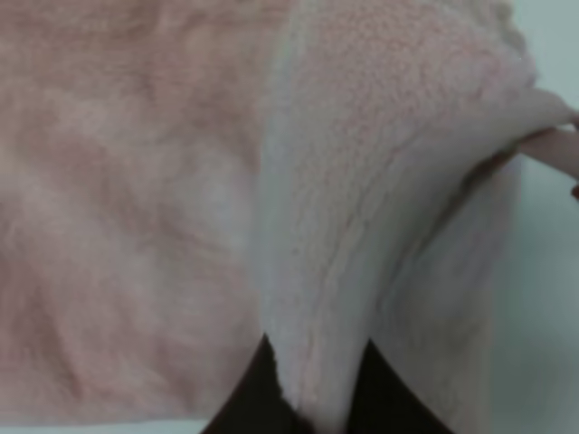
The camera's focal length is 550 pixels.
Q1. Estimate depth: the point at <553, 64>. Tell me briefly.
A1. 23.1 cm from the camera.

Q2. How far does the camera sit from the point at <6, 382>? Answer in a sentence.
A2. The camera is 19.2 cm from the point at <6, 382>.

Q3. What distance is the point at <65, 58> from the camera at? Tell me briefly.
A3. Roughly 18.3 cm.

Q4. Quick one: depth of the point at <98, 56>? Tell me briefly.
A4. Roughly 18.4 cm from the viewpoint.

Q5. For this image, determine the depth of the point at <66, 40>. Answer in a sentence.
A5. The point at <66, 40> sits about 18.3 cm away.

